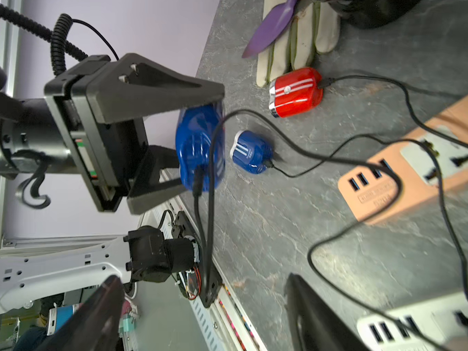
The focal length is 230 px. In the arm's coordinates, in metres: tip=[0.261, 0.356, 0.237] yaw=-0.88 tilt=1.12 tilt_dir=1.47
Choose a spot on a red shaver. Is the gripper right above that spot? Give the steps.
Red shaver: pixel (295, 97)
Going straight down, the gripper lands at: (400, 251)
Gap right in the picture ≈ -0.073 m
Gap up in the picture ≈ 0.171 m
Picture right, in the arm's axes = (cos(yaw), sin(yaw)) = (cos(-0.88), sin(-0.88)) = (0.637, -0.771)
Picture up, in the arm's axes = (-sin(yaw), cos(yaw)) = (0.771, 0.637)
Move = gap right × picture right + gap up × picture up = -0.073 × (0.637, -0.771) + 0.171 × (0.771, 0.637) = (0.085, 0.165) m
New position = tip + move = (0.261, 0.356) + (0.085, 0.165) = (0.346, 0.521) m
Length of the move = √(0.085² + 0.165²) = 0.186 m
Lined up (within 0.02 m)? 0.186 ≥ 0.02, so no
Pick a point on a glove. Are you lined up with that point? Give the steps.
Glove: pixel (298, 40)
Going straight down, the gripper lands at: (400, 251)
Gap right in the picture ≈ -0.072 m
Gap up in the picture ≈ 0.260 m
Picture right, in the arm's axes = (cos(yaw), sin(yaw)) = (cos(-0.88), sin(-0.88)) = (0.637, -0.771)
Picture up, in the arm's axes = (-sin(yaw), cos(yaw)) = (0.771, 0.637)
Move = gap right × picture right + gap up × picture up = -0.072 × (0.637, -0.771) + 0.260 × (0.771, 0.637) = (0.155, 0.221) m
New position = tip + move = (0.261, 0.356) + (0.155, 0.221) = (0.416, 0.577) m
Length of the move = √(0.155² + 0.221²) = 0.270 m
Lined up (within 0.02 m)? 0.270 ≥ 0.02, so no
